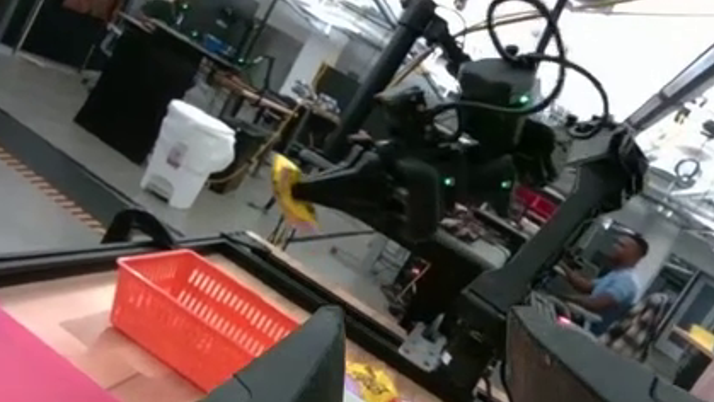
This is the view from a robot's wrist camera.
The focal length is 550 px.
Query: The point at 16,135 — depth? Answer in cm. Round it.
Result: 342 cm or so.
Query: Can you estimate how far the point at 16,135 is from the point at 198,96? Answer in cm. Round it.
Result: That's roughly 147 cm.
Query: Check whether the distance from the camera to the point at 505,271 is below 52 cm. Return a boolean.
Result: false
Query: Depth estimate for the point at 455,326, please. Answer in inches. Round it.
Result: 28 in.
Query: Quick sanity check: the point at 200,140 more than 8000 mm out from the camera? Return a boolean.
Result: false
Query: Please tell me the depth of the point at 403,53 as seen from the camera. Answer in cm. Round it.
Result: Roughly 117 cm.
